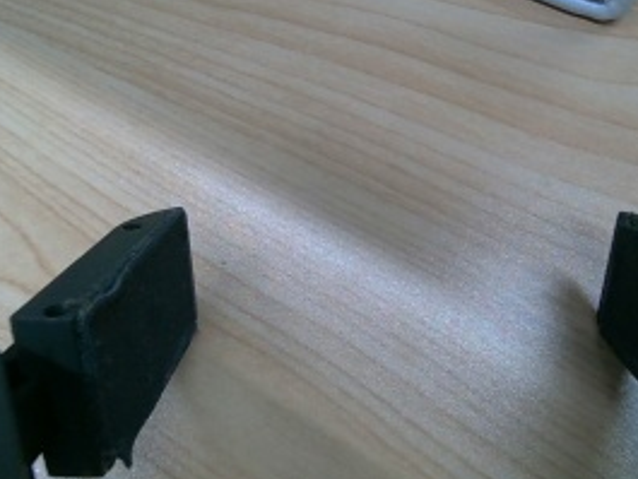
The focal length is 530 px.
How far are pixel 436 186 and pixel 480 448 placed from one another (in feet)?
0.177

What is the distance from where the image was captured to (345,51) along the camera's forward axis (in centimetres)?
13.2

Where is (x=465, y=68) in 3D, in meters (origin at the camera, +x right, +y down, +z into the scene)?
(0.037, -0.043, 0.128)

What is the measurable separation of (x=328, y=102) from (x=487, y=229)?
0.049 meters

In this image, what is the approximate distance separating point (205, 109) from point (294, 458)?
81 millimetres

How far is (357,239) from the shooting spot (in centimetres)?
11.0

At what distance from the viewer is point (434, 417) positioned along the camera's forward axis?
0.094m

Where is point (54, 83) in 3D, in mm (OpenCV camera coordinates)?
(-65, -39, 133)

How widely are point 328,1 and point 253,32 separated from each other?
23 millimetres

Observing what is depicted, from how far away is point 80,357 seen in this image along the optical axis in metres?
0.064

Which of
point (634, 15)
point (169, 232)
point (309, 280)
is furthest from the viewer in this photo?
point (634, 15)

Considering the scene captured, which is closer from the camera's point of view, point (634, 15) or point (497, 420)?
point (497, 420)

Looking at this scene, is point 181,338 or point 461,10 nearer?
point 181,338

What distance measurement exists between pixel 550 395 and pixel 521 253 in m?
0.028

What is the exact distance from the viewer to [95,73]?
13.3 cm

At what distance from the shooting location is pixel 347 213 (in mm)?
113

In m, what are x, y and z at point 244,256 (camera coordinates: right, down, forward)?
(-0.015, 0.003, 0.110)

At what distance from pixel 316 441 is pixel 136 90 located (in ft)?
0.303

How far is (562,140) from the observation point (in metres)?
0.117

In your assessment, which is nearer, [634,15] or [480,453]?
[480,453]

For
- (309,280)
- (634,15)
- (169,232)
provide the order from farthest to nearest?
(634,15) → (309,280) → (169,232)

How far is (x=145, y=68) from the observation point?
0.133m

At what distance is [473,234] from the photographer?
10.9 centimetres
